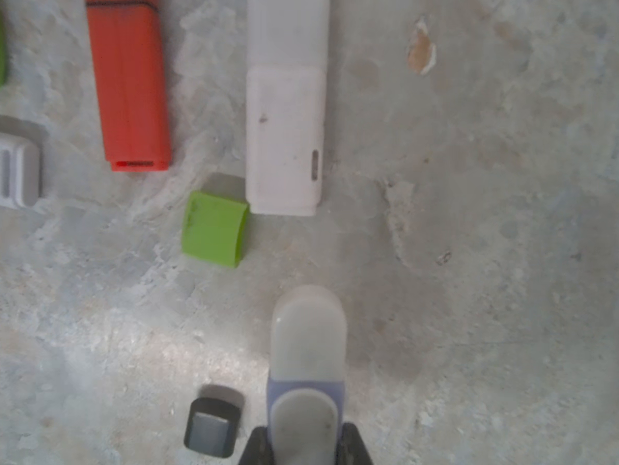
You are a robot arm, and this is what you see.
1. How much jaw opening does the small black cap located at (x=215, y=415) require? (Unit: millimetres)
17 mm
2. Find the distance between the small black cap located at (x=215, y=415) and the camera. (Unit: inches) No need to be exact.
5 in
